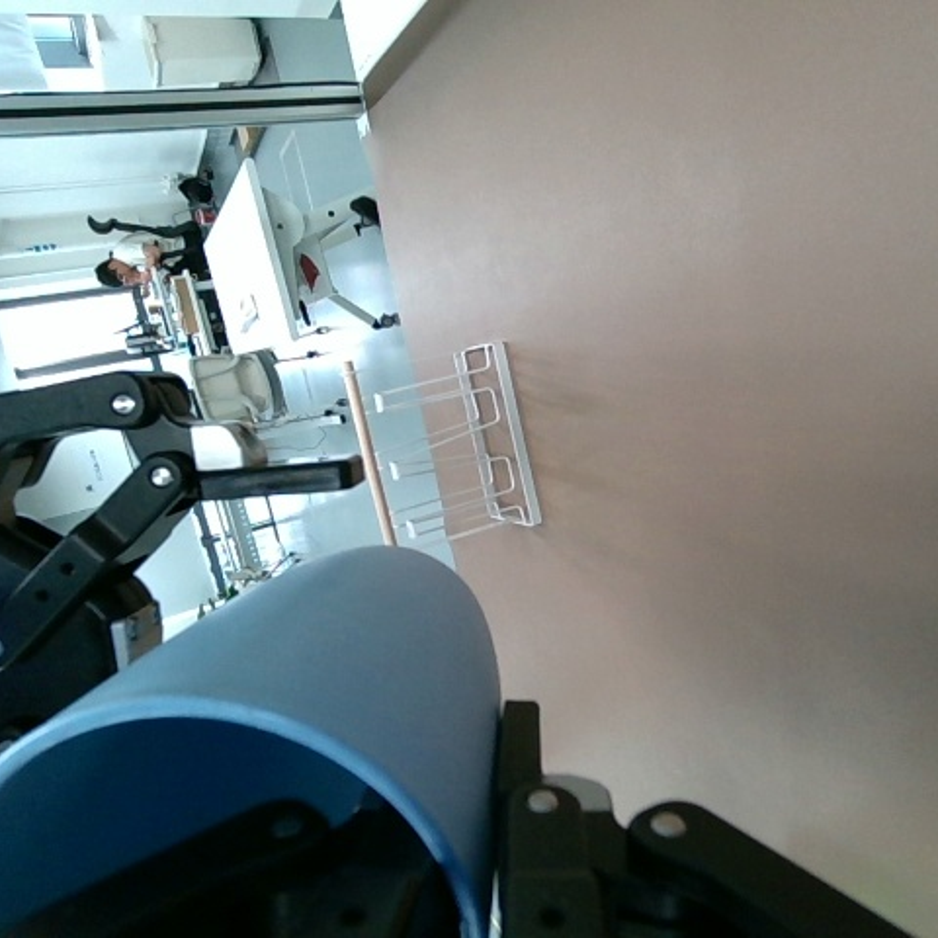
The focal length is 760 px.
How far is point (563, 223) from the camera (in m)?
0.719
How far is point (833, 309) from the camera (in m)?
0.471
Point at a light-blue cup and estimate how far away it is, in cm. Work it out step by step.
Location: (344, 679)
Edges: (18, 742), (495, 742)
Span in the image = 495 - 18 = 477 px
Physical span: about 6.9 cm
Distance = focal length * physical span / span in the image = 760 * 6.9 / 477 = 11.0 cm
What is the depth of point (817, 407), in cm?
50.1
